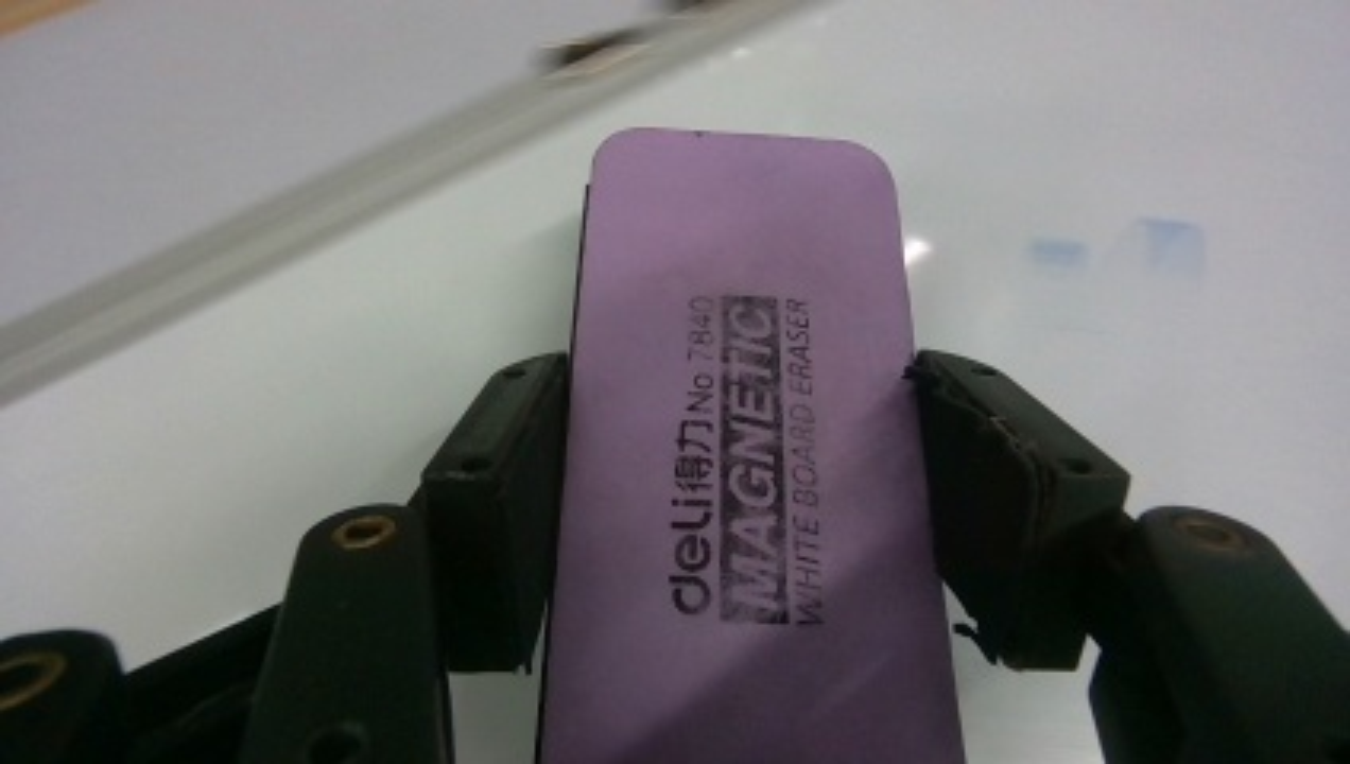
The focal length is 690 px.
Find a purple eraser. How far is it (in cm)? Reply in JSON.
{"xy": [746, 628], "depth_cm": 7.7}
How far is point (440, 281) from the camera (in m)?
0.142
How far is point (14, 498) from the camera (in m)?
0.127
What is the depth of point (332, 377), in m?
0.134
